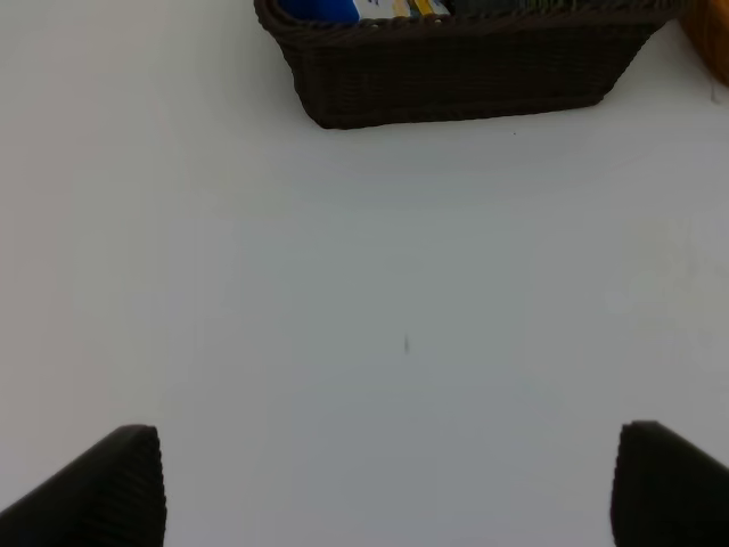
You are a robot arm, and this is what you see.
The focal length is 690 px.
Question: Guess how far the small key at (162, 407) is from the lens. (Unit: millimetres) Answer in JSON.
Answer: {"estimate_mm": null}

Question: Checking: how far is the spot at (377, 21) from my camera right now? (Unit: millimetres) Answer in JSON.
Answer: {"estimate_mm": 430}

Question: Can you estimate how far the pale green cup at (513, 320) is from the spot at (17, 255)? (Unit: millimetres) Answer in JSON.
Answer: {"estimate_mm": null}

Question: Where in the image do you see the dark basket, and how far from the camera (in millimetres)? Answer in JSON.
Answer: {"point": [456, 74], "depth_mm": 482}

